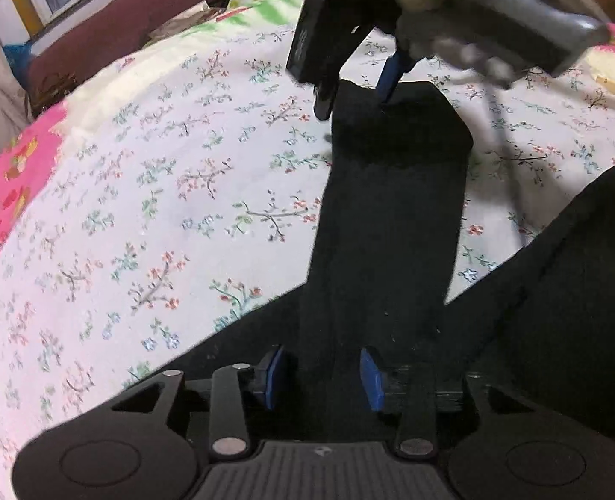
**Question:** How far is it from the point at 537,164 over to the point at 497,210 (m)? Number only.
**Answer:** 0.09

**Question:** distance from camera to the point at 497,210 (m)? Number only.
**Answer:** 0.20

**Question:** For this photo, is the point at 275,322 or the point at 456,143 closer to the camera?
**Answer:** point at 275,322

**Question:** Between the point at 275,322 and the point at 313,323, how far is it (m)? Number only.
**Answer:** 0.02

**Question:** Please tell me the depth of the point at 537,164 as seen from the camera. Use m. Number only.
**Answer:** 0.22

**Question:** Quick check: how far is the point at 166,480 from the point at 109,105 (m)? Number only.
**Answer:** 0.53

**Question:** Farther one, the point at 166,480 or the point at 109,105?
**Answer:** point at 109,105

